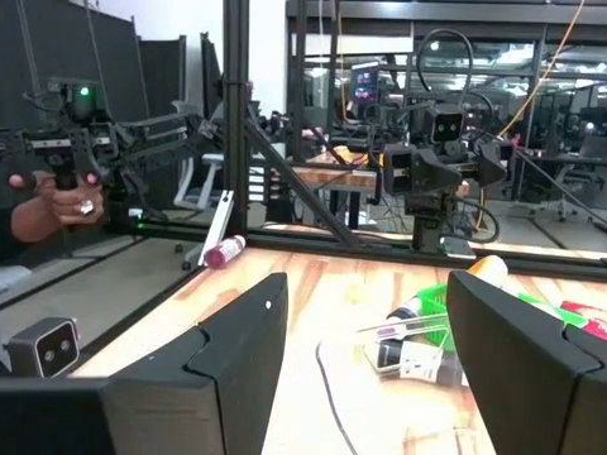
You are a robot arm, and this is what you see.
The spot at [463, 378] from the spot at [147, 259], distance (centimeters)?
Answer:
299.4
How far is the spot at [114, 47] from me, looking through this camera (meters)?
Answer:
3.403
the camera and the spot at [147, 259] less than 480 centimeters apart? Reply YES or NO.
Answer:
YES
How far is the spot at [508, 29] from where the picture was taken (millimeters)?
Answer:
3747
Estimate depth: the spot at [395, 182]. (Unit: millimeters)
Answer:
549
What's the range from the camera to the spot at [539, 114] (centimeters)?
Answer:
388.2
